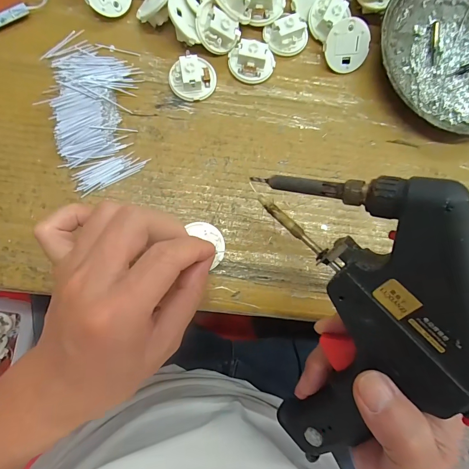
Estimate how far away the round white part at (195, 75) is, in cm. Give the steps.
Edge pixels: (168, 78), (216, 78)
True span: about 3.9 cm
Span in the image = 216 - 168 = 48 px
Focal length: about 300 px
Distance = focal length * true span / span in the image = 300 * 3.9 / 48 = 24.4 cm
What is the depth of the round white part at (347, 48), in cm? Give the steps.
Edge pixels: (348, 17), (347, 73)
True span: about 4.7 cm
Span in the image = sqrt((348 - 347)^2 + (73 - 17)^2) = 56 px
Distance = focal length * true span / span in the image = 300 * 4.7 / 56 = 25.2 cm
